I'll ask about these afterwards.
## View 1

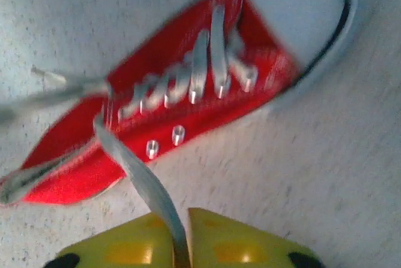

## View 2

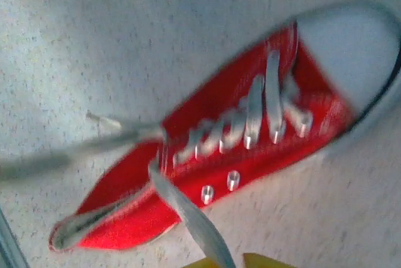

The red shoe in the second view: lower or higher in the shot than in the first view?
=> lower
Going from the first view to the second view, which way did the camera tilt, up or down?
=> up
